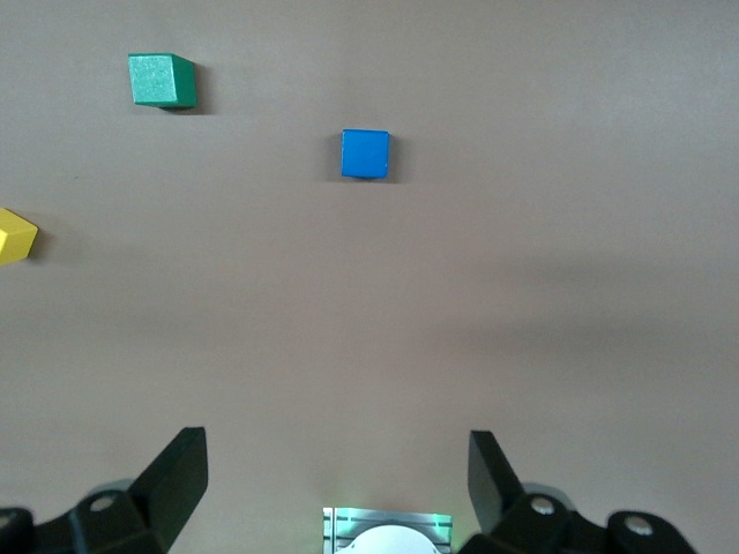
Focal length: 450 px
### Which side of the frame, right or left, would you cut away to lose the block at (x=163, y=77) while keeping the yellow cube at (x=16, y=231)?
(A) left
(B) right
(B)

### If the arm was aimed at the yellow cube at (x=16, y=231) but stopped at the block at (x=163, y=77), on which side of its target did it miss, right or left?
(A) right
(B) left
(A)

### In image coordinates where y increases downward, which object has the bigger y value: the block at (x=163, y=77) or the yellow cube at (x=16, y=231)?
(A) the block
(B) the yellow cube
(B)

